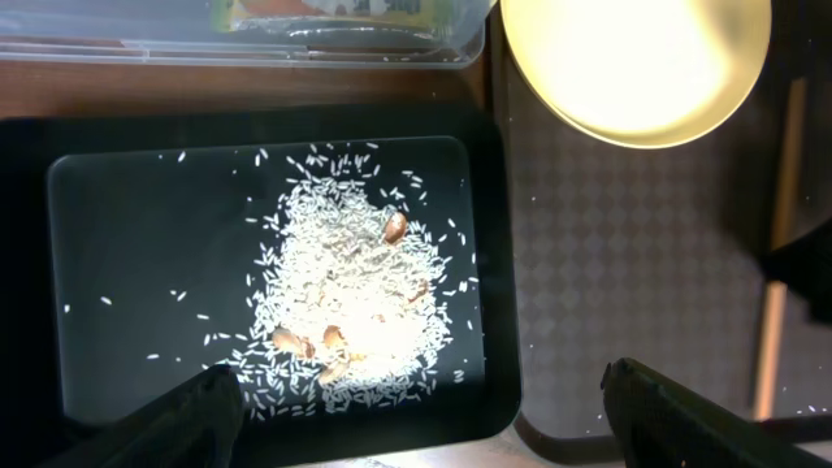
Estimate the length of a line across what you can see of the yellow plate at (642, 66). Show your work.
Actual size ≈ 15.4 cm
Edge pixels: (523, 74), (758, 74)
Size in pixels = 758 - 523 = 235 px
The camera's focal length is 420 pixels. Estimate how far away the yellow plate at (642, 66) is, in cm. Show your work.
Depth = focal length · actual size / size in pixels = 420 · 15.4 / 235 = 27.5 cm
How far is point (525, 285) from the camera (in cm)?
27.2
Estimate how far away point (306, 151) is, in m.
0.256
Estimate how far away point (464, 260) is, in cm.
26.8
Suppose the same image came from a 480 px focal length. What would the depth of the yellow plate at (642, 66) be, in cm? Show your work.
Depth = focal length · actual size / size in pixels = 480 · 15.4 / 235 = 31.5 cm
